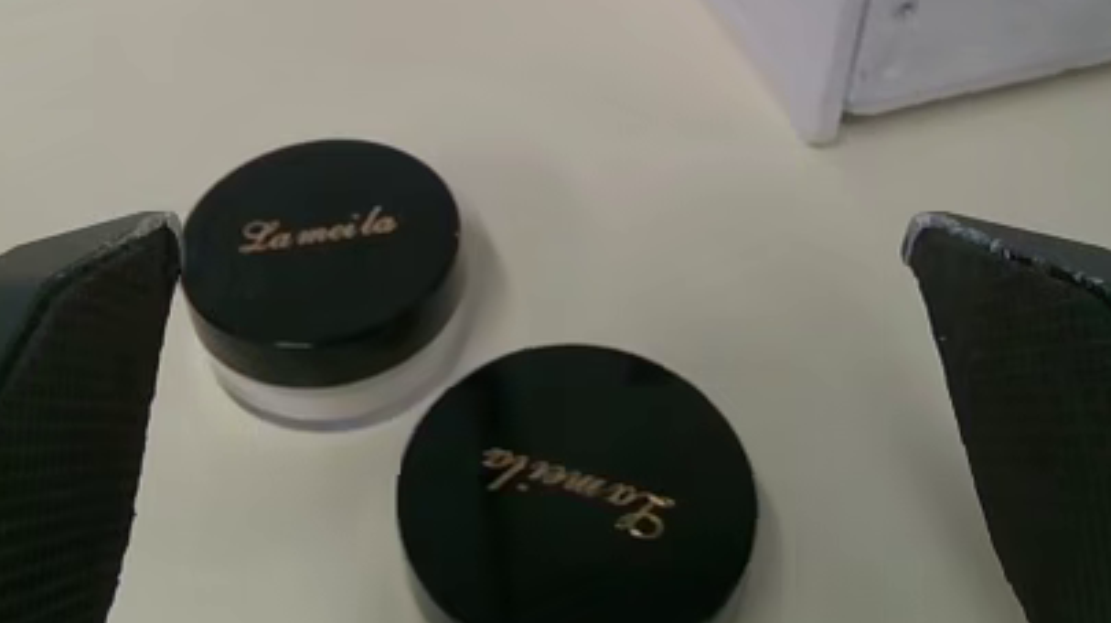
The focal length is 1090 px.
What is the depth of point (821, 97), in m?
0.234
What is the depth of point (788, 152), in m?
0.243
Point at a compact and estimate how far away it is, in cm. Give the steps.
Location: (574, 489)
Opposite edges: (401, 539), (753, 539)
Size in the image = 753 - 401 = 352 px
Physical size: about 5.0 cm
Distance from the camera = focal length * physical size / size in the image = 1090 * 5.0 / 352 = 15.5 cm
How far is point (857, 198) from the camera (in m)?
0.231
